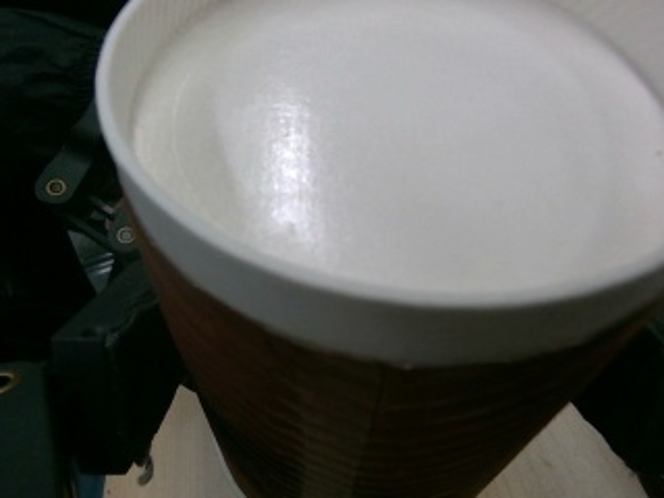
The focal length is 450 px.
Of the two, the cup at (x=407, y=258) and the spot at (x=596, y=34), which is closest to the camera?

the cup at (x=407, y=258)

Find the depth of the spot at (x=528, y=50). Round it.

3 inches

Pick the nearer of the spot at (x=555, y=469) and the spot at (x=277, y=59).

the spot at (x=277, y=59)

